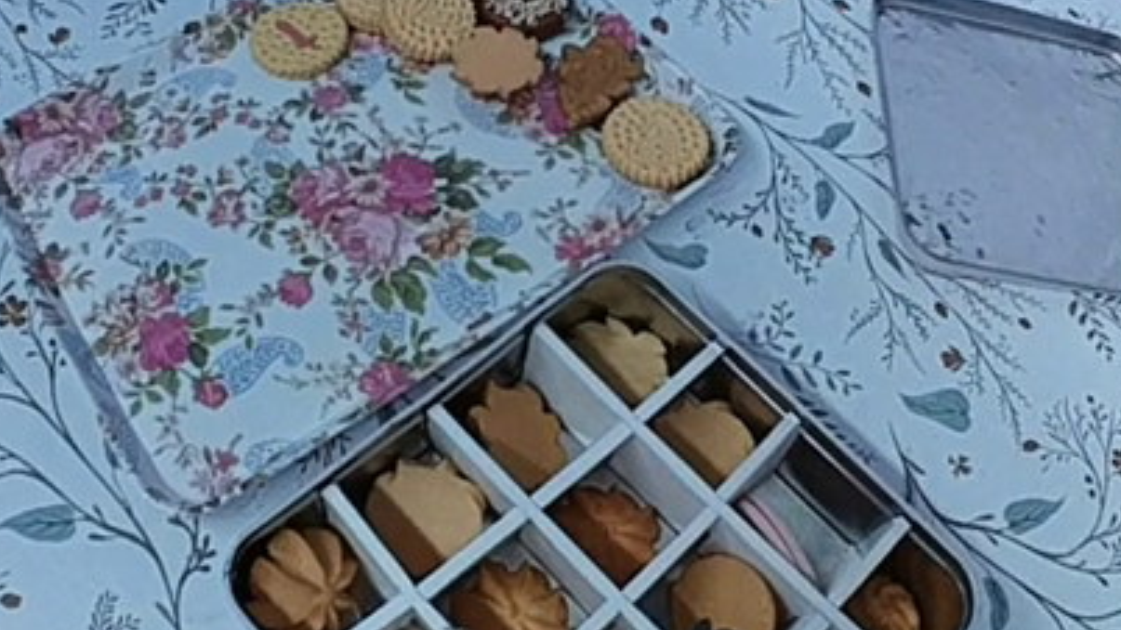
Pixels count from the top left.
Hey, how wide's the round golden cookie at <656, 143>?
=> 48 mm
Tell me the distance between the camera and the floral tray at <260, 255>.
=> 373 mm
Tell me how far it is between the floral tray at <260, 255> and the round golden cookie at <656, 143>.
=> 177 mm
